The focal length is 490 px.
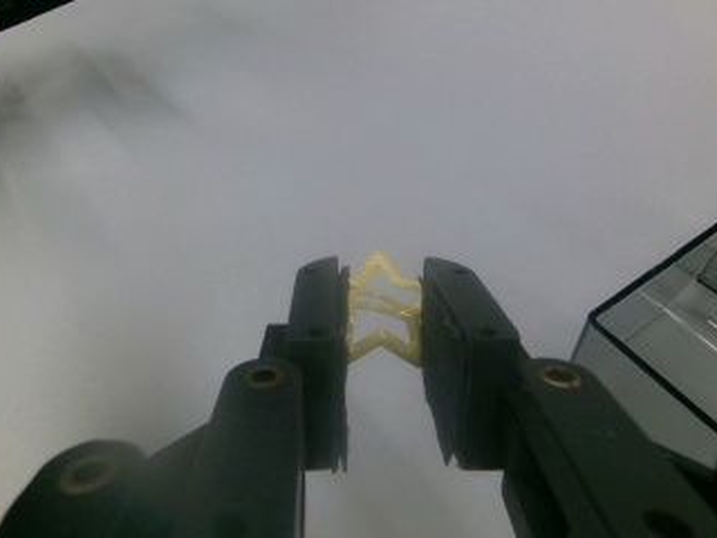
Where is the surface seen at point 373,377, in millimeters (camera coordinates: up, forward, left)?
(-39, 176, -5)

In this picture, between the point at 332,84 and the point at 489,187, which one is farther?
the point at 332,84

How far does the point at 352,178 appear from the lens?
0.778ft

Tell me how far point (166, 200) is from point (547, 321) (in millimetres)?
189

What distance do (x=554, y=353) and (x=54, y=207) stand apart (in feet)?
0.844

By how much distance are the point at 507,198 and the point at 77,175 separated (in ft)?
0.769

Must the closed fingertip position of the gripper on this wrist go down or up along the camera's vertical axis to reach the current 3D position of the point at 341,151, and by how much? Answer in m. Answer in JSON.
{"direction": "up", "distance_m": 0.067}

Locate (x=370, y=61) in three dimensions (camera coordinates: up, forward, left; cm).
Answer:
(12.5, 29.4, -0.7)

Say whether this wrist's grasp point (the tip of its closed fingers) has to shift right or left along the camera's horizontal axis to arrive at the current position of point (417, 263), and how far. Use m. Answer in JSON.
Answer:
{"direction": "right", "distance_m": 0.020}

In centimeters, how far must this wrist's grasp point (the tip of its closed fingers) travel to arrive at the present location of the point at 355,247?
10.1

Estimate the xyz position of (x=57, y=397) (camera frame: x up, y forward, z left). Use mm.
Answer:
(-52, 190, 121)

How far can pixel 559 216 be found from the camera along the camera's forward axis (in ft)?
0.677

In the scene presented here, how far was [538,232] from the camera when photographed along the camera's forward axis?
20.3cm

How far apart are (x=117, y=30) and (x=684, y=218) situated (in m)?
0.399

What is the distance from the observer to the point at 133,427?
0.584ft

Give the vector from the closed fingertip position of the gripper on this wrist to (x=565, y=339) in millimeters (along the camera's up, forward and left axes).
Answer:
(-19, 62, -69)

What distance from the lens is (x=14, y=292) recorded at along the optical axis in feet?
0.743

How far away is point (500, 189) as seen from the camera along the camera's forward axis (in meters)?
0.220

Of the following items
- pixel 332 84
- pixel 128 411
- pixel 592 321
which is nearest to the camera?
pixel 592 321

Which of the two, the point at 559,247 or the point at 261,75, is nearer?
the point at 559,247

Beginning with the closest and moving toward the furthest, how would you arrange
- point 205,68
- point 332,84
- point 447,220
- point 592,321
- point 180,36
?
point 592,321 < point 447,220 < point 332,84 < point 205,68 < point 180,36

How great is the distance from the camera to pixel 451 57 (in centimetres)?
28.4

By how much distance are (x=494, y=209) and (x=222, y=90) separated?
18.8 cm

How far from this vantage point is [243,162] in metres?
0.257

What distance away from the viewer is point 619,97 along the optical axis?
24.3 centimetres

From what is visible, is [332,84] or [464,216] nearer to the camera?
[464,216]

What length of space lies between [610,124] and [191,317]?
21.1 cm
